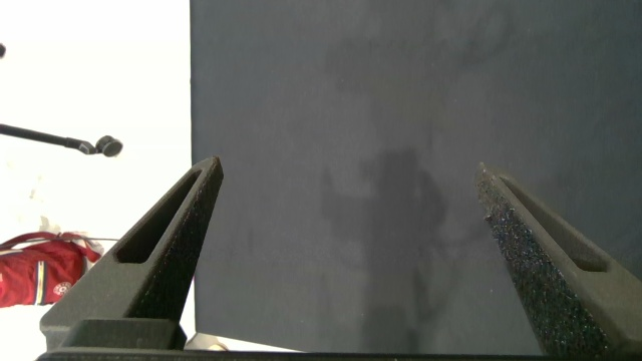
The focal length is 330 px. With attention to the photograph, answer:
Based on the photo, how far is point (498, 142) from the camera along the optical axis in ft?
1.067

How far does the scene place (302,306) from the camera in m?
0.395

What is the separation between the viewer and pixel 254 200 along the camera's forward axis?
39.4 cm

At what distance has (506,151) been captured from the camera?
324mm

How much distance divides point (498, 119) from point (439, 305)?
0.677 ft

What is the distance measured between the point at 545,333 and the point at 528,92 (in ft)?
0.981

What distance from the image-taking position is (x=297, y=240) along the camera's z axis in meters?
0.388

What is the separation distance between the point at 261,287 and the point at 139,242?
1.129ft

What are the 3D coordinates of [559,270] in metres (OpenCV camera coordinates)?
(0.058, 0.022, 0.078)

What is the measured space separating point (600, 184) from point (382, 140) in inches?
8.29

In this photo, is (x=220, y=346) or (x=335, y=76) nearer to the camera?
(x=335, y=76)

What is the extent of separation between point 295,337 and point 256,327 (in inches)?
2.06

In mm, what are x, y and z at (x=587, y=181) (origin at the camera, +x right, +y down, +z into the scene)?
(257, 1, 311)

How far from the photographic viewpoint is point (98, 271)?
0.072 metres

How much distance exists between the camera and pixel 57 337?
6.2 cm

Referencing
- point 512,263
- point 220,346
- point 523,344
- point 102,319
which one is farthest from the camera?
point 220,346

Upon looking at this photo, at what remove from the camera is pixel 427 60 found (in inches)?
13.05

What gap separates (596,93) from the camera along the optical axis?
301 mm

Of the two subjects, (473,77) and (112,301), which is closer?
(112,301)

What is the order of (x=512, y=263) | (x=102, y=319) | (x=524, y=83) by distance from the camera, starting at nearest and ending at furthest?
(x=102, y=319) → (x=512, y=263) → (x=524, y=83)

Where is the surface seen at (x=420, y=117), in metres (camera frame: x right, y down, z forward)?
(0.104, -0.065, 0.339)

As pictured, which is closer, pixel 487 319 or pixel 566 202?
pixel 566 202

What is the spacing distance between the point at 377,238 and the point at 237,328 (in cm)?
22.0
